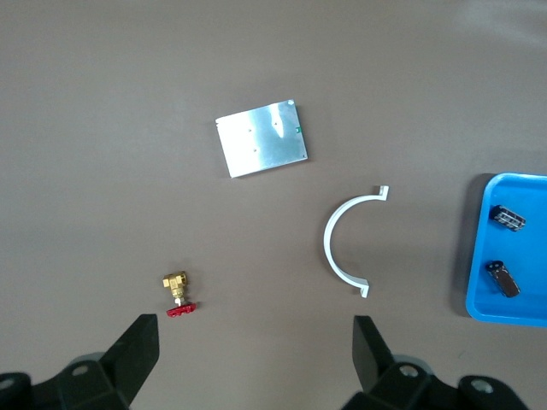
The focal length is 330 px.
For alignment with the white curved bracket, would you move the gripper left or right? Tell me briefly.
For the white curved bracket, it's right.

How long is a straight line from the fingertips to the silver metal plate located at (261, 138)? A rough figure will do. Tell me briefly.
My estimate: 0.42 m.

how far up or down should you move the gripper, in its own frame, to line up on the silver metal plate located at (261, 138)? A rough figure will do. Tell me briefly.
You'd move 0.14 m up.

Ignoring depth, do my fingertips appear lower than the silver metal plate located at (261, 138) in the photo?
Yes.

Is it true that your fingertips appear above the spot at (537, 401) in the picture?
Yes.

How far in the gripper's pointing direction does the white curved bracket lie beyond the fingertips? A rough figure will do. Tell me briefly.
Close to 0.41 m.

